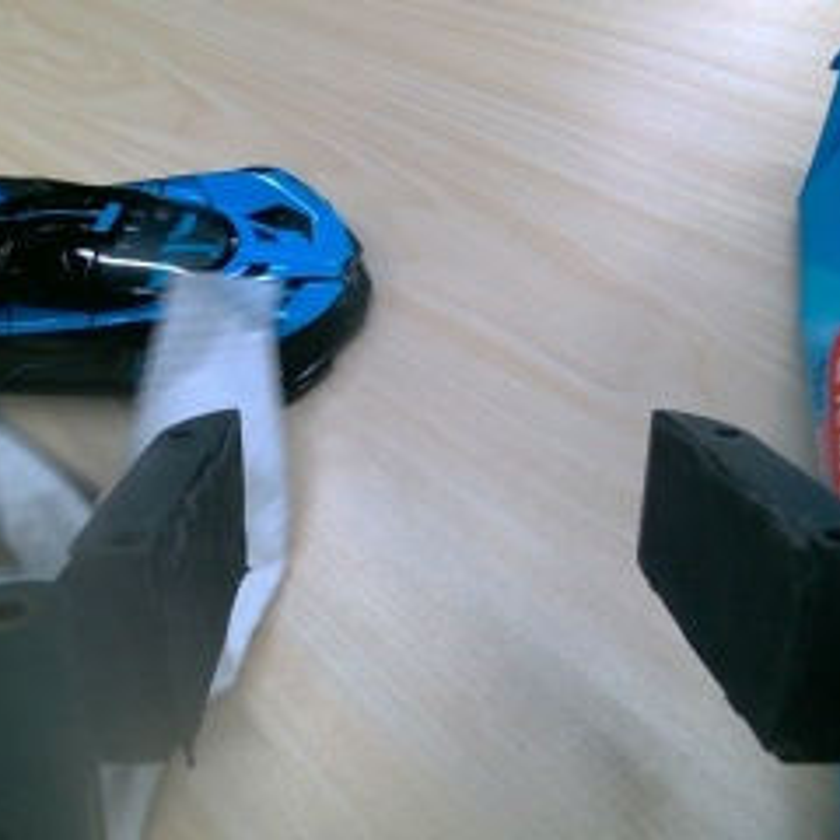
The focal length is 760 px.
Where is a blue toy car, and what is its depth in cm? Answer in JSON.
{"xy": [64, 253], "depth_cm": 19.7}
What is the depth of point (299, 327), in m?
0.188
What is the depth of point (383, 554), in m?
0.164
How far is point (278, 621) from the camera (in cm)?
15.8
